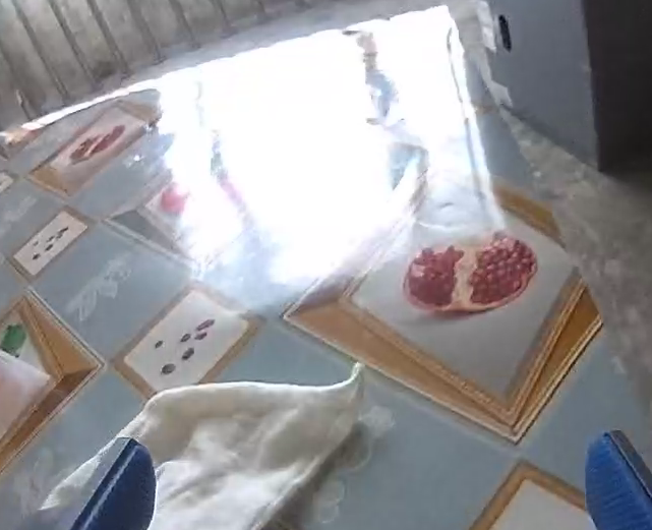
<question>How far is the surface at (235, 153) from where the picture was taken?
[A] 42.3cm
[B] 87.8cm
[C] 20.4cm
[D] 9.8cm</question>
<answer>[A] 42.3cm</answer>
<question>Distance from the surface at (83, 401) to the white cloth at (234, 481)?
[A] 6.0cm
[B] 11.3cm</question>
<answer>[B] 11.3cm</answer>
<question>The surface at (492, 193) farther than the white cloth at (234, 481) by?
[A] 8.4cm
[B] 4.4cm</question>
<answer>[A] 8.4cm</answer>
<question>Estimate depth: the surface at (584, 47).
[A] 85.0cm
[B] 43.2cm</question>
<answer>[A] 85.0cm</answer>
<question>Work out how far the surface at (367, 246) is from the camera's viewpoint.
[A] 15.3cm
[B] 60.3cm
[C] 30.4cm</question>
<answer>[C] 30.4cm</answer>
<question>I want the one farther from the camera, the surface at (589, 170) or the surface at (83, 401).
[A] the surface at (83, 401)
[B] the surface at (589, 170)</question>
<answer>[B] the surface at (589, 170)</answer>
<question>Distance, the surface at (367, 246) to the surface at (584, 47)?
[A] 40.9cm
[B] 22.8cm
[C] 131.9cm
[D] 73.5cm</question>
<answer>[D] 73.5cm</answer>
<question>quick q: the surface at (443, 290) under 50cm from the cam?
[A] Yes
[B] No</question>
<answer>[A] Yes</answer>
